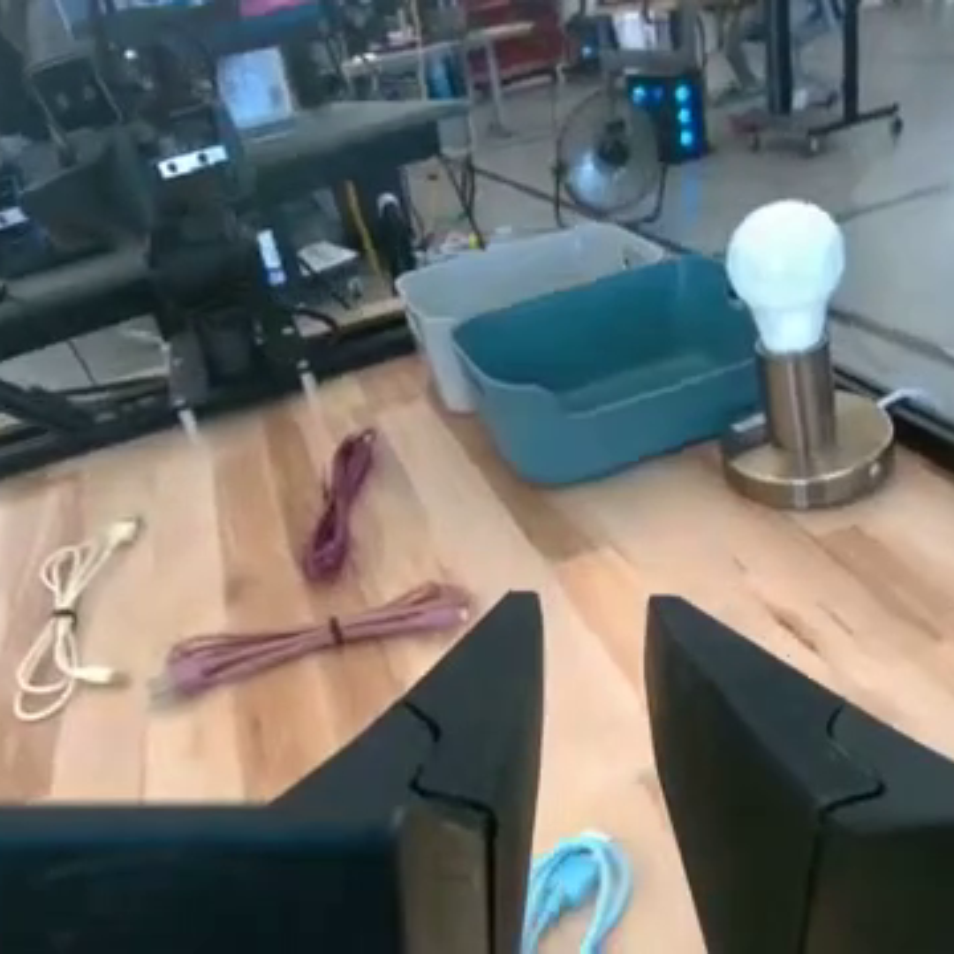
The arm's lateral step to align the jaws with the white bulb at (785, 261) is 12 centimetres right.
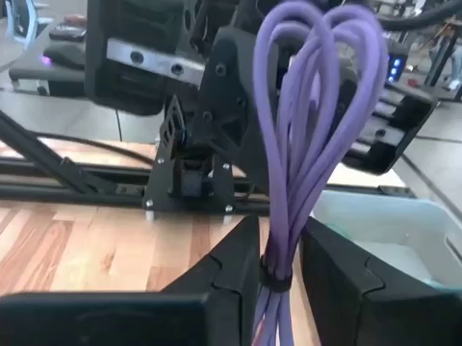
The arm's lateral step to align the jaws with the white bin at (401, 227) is 20 centimetres right.
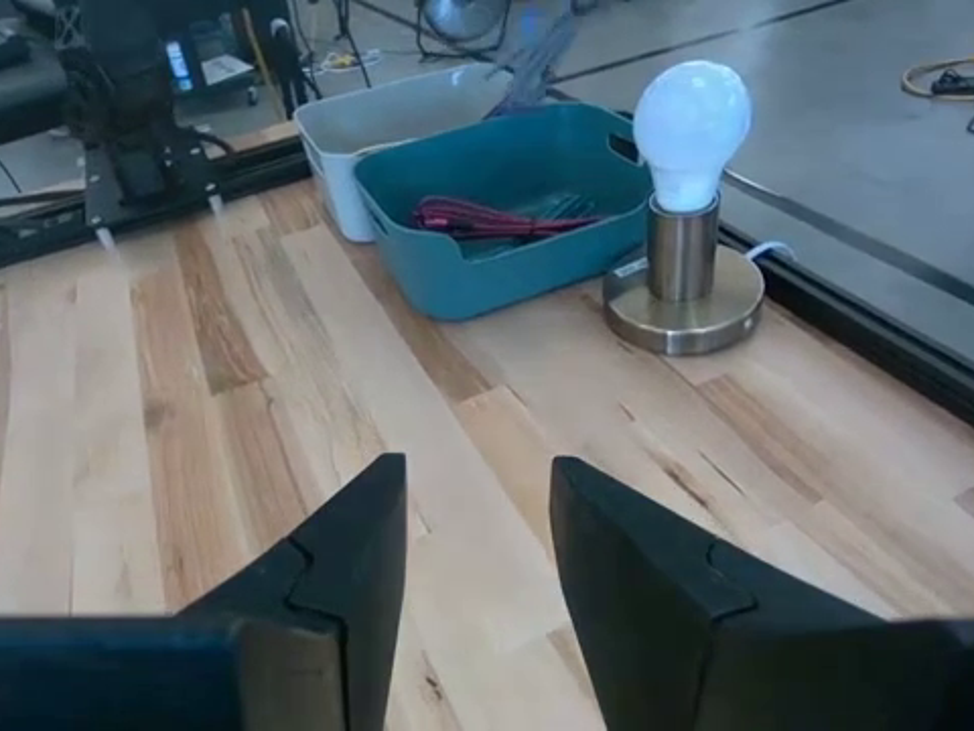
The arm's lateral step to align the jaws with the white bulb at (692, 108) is 13 centimetres right.
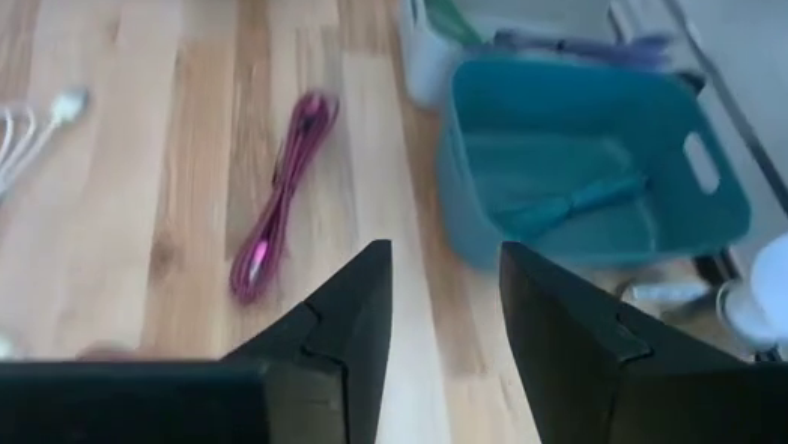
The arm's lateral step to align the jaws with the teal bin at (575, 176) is 13 centimetres right.
